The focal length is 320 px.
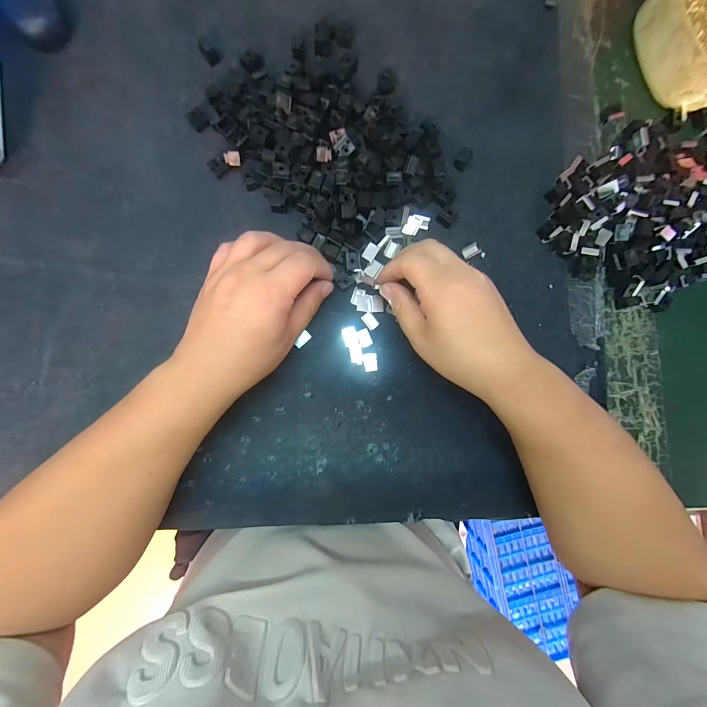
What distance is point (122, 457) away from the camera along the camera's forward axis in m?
0.221

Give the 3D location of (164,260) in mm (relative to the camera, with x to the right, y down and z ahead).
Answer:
(-179, -88, 301)

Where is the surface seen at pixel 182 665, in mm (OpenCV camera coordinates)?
(-107, 195, 199)

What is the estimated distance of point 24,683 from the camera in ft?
0.640

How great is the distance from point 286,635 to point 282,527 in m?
0.088

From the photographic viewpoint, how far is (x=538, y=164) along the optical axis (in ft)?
1.081

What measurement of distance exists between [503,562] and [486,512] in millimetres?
661

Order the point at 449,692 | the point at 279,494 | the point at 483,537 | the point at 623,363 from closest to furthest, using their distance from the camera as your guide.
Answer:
the point at 449,692 < the point at 279,494 < the point at 623,363 < the point at 483,537

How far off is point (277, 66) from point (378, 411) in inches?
13.79

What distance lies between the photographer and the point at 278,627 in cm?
23.6

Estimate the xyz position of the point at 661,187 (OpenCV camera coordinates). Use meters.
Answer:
(0.301, -0.162, 0.311)

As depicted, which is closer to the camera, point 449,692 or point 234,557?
point 449,692

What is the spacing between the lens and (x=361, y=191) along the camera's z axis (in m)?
0.293

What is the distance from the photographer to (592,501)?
0.231m

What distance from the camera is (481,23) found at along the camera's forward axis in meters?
0.337

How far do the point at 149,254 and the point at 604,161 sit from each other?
44.9 cm

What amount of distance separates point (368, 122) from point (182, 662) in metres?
0.446

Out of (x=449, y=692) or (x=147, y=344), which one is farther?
(x=147, y=344)

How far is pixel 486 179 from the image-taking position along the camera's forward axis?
32.5 centimetres

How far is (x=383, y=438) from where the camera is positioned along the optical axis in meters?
0.300

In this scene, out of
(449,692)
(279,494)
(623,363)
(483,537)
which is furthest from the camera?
(483,537)

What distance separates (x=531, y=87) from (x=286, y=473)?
0.465m

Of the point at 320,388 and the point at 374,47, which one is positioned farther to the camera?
the point at 374,47
